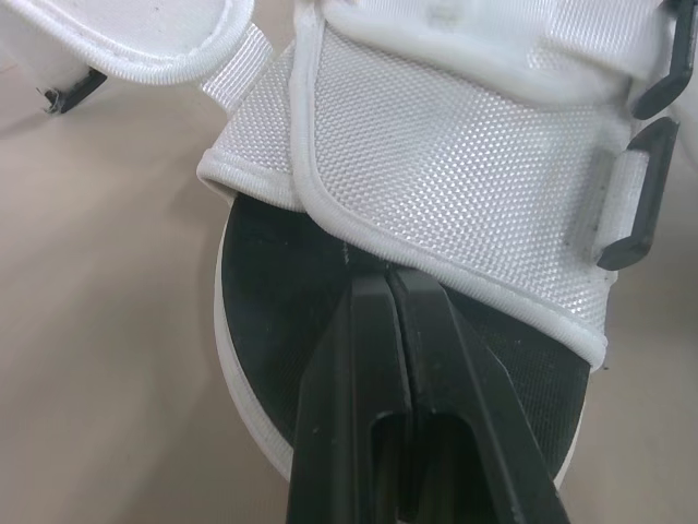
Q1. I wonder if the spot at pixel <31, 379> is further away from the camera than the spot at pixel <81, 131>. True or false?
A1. false

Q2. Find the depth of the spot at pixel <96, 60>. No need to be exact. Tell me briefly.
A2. Somewhere near 102 millimeters.

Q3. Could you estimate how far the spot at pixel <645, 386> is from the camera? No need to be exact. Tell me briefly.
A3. The camera is 107 millimeters from the spot at pixel <645, 386>.

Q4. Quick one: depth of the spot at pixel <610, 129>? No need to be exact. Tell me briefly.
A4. About 104 millimeters from the camera.

